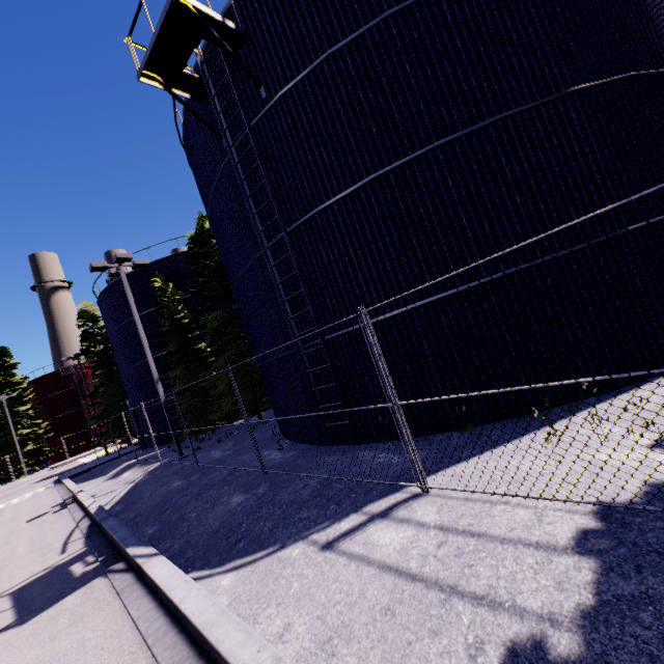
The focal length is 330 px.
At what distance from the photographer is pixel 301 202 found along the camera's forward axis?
8602 mm

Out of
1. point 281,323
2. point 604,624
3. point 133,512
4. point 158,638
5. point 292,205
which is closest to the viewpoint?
point 604,624

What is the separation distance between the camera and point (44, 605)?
20.6 ft

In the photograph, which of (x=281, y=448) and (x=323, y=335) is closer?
(x=323, y=335)

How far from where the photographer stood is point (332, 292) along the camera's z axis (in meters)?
8.51

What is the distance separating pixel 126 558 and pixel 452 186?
10.4 m

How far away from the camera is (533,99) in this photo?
689cm

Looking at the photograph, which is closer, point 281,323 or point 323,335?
point 323,335

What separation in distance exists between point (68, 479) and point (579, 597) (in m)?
27.5

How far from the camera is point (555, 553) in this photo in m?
3.40

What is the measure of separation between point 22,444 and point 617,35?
60.7 m

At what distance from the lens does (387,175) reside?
296 inches

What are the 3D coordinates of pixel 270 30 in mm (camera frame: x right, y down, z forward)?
(-1549, -7560, 8328)

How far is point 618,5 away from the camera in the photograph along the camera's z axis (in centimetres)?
731

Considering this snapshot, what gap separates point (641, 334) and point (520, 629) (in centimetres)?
645

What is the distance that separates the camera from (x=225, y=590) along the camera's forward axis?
5.15 metres

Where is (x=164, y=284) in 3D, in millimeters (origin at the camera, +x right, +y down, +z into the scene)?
(-10370, -2922, 20547)

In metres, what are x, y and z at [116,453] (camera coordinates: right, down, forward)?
(-17.95, 10.17, 27.69)

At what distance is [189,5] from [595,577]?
39.3 ft

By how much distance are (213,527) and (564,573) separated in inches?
262

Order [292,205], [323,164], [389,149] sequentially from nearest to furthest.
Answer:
[389,149], [323,164], [292,205]

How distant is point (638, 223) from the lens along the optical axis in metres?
6.80

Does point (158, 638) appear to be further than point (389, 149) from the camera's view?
No
